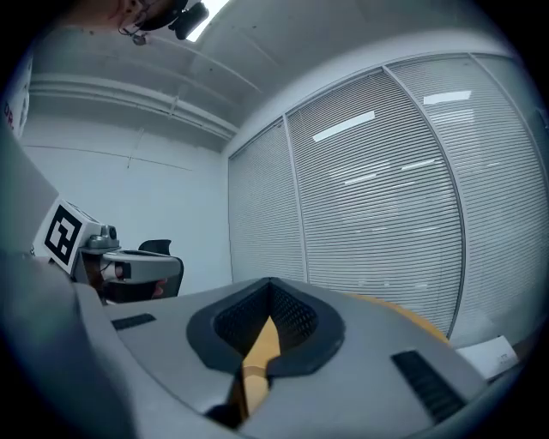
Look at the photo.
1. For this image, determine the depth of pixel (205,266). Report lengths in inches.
Approx. 62.3 in
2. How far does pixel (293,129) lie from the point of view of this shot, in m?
Approx. 1.166 m
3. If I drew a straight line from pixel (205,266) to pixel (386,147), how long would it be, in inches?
Approx. 88.5 in
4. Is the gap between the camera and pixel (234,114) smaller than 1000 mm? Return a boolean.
False
